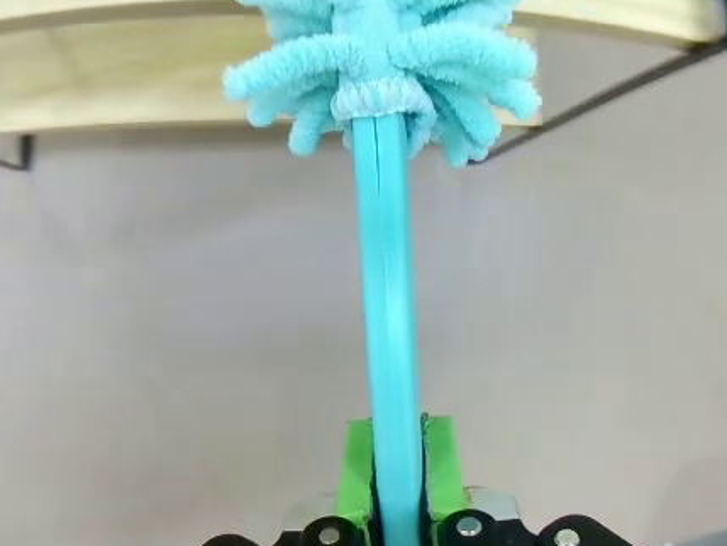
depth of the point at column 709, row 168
57 cm
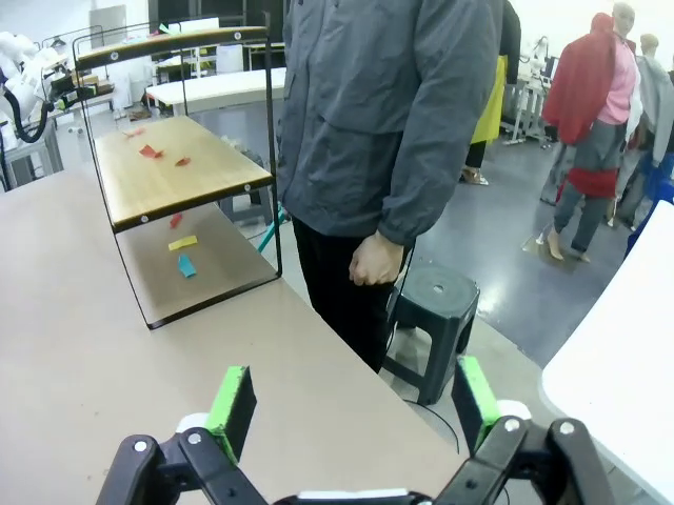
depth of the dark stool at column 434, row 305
120 cm
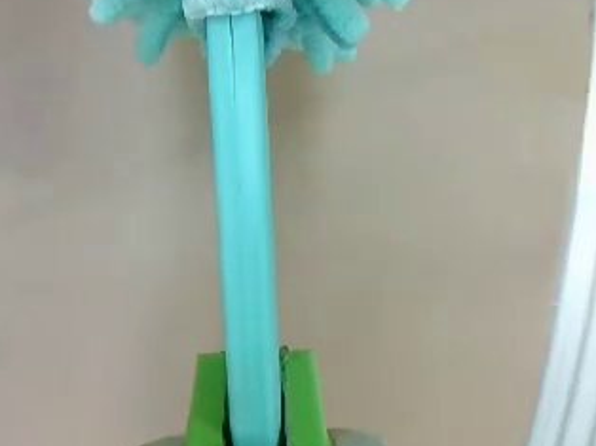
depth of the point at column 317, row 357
33 cm
